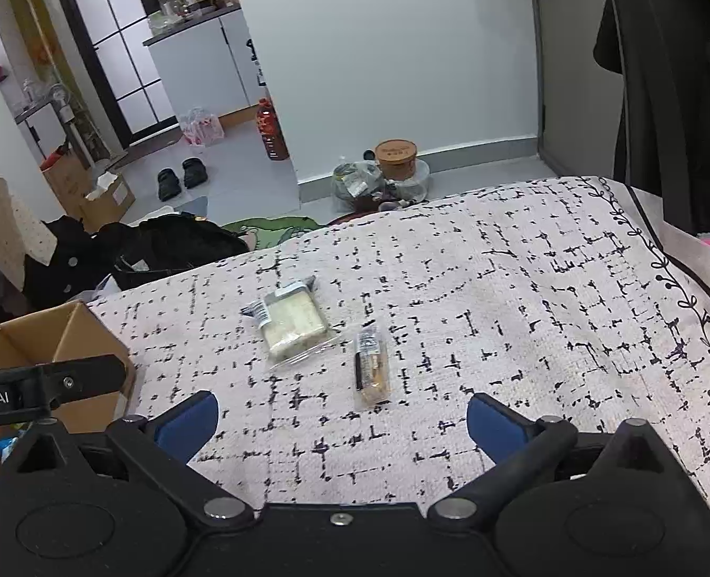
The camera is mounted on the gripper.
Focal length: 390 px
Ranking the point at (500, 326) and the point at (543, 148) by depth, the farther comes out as the point at (543, 148).
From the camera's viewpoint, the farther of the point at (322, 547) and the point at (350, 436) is the point at (350, 436).
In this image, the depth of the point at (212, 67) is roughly 204 centimeters.
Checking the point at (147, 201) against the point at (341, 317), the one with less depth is the point at (341, 317).
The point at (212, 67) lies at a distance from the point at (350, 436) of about 246 centimeters.
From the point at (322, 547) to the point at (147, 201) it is 210 centimeters.
